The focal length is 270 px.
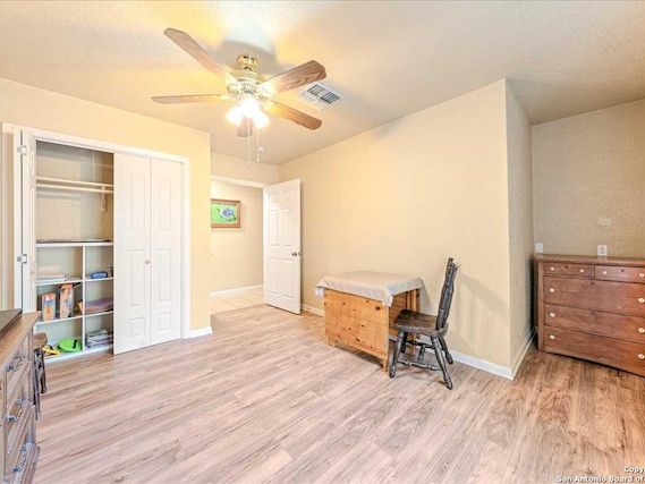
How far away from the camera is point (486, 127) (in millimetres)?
2382

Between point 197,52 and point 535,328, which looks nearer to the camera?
point 197,52

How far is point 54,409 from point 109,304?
1.24m

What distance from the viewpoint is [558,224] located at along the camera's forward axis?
10.1 feet

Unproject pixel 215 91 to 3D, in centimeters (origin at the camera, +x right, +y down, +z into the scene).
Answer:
(-95, -134, 241)

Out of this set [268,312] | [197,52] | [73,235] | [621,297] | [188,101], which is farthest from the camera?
[268,312]

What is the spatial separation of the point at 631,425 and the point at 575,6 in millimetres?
2543

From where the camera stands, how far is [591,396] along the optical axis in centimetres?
199

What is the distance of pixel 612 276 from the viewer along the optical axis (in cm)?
235

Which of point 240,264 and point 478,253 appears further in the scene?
point 240,264

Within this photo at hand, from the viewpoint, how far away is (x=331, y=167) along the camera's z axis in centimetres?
394

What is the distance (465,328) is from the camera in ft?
8.43

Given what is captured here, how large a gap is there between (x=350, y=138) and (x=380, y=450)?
3323mm

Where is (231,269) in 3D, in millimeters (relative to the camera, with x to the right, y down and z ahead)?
(-1937, 581, 5782)

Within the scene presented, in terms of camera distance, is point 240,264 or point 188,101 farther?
point 240,264

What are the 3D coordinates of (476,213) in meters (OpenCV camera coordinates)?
(1.42, -0.26, 2.47)

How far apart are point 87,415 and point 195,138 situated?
2857 mm

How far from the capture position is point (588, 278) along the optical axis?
8.07ft

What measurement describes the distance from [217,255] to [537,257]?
17.1 ft

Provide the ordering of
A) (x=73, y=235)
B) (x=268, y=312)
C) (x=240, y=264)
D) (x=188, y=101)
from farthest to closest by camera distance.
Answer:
(x=240, y=264), (x=268, y=312), (x=73, y=235), (x=188, y=101)

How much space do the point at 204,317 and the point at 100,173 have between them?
6.70 feet

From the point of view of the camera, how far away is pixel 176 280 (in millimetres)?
3221

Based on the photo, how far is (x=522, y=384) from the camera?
2169 mm
